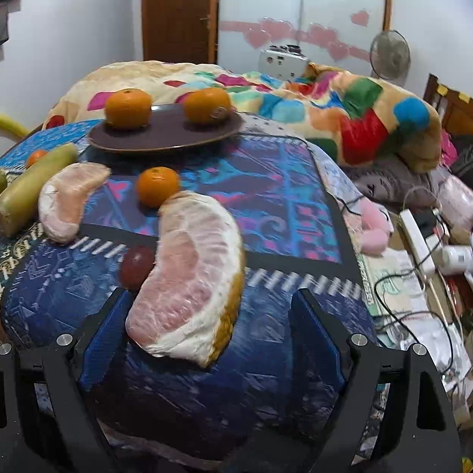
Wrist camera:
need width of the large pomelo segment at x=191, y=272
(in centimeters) Approximately 4.5 centimeters.
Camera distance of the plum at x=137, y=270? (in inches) Approximately 4.6 inches.
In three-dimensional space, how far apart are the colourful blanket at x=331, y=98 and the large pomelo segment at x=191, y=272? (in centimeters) Looks like 77.0 centimeters.
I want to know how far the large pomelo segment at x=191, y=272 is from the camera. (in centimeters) Roughly 10.7 centimeters from the viewpoint.
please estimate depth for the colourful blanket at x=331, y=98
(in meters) Roughly 0.591 meters.
